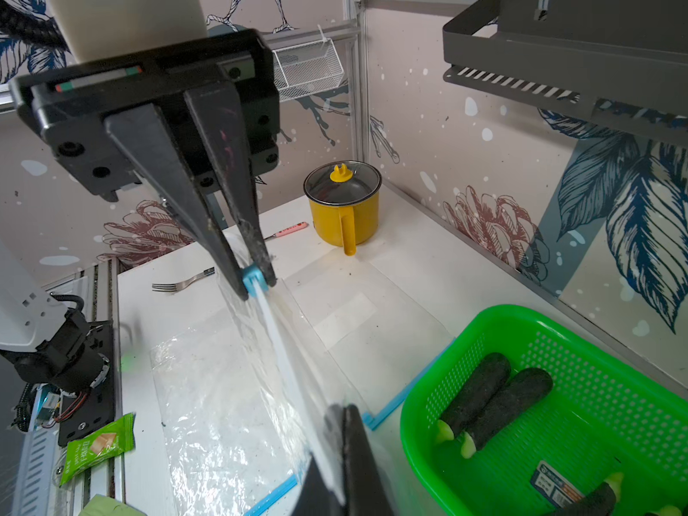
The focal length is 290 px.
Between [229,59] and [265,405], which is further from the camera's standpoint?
[265,405]

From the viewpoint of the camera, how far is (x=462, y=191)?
2.195 feet

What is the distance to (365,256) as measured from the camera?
2.130 ft

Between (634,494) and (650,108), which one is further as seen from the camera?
(634,494)

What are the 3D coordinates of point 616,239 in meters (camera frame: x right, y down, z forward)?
(0.421, -0.027, 0.451)

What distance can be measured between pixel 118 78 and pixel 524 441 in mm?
519

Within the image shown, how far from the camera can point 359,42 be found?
0.728 meters

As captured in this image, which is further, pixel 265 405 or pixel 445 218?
pixel 445 218

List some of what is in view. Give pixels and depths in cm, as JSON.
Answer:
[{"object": "fork", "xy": [184, 283], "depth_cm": 63.5}]

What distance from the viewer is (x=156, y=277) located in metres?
0.657

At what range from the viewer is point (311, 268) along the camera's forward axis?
0.640m

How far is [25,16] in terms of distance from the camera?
126 millimetres

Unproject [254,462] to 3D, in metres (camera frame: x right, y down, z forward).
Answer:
(-0.124, 0.263, 0.401)

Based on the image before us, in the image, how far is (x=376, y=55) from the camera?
0.720m

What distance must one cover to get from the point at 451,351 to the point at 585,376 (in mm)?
174

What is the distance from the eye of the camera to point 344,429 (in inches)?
3.22

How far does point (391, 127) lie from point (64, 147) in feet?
2.527

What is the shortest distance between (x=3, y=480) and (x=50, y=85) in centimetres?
58.8
